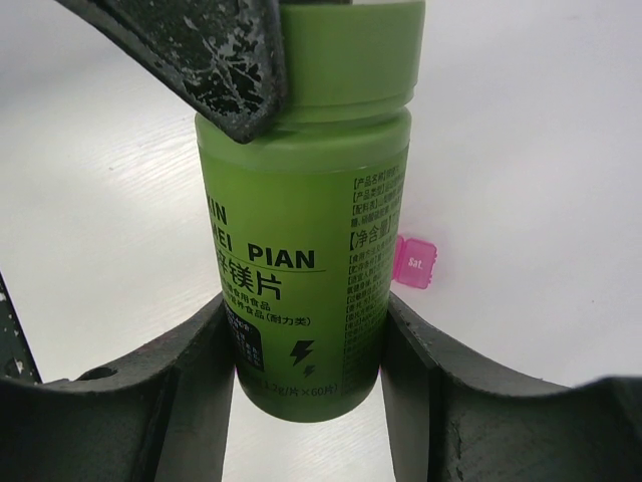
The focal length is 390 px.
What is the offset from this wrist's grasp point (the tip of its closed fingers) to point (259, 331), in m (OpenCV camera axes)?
(-0.012, 0.002, -0.051)

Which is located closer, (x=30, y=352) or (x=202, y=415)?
(x=202, y=415)

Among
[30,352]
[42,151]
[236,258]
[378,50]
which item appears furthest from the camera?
[42,151]

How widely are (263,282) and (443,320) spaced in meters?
0.291

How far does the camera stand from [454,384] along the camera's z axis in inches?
2.59

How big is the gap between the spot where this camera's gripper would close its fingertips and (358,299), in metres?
0.056

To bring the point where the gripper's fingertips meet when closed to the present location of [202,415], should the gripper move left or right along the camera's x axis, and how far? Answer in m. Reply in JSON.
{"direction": "left", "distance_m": 0.024}

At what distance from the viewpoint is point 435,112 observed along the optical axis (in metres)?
0.370

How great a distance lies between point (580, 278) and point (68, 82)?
0.512 meters

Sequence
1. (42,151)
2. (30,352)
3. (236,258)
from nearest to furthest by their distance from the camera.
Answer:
(236,258) < (30,352) < (42,151)

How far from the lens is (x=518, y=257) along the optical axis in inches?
13.92

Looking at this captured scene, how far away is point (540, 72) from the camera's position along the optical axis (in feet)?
1.233

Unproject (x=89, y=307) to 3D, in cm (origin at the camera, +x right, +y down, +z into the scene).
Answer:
(-20.6, 5.6, 34.7)

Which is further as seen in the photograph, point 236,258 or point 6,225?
point 6,225

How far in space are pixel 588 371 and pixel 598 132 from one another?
0.221m

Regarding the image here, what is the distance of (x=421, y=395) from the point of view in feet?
0.271

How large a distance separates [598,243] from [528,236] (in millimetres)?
65

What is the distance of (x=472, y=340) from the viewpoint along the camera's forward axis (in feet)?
1.129

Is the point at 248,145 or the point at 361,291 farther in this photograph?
the point at 361,291

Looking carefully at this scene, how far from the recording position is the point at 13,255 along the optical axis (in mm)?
353

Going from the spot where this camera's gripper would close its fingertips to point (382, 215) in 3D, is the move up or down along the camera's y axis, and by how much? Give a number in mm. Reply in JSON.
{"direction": "up", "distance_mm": 26}

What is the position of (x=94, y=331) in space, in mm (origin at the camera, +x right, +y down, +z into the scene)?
(-200, 77, 344)

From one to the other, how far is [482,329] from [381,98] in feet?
1.053

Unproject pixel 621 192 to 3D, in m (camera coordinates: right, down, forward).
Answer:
(0.280, -0.048, 0.362)

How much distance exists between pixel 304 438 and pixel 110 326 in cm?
19.5

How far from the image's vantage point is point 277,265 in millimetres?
84

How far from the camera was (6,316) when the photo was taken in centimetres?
34.5
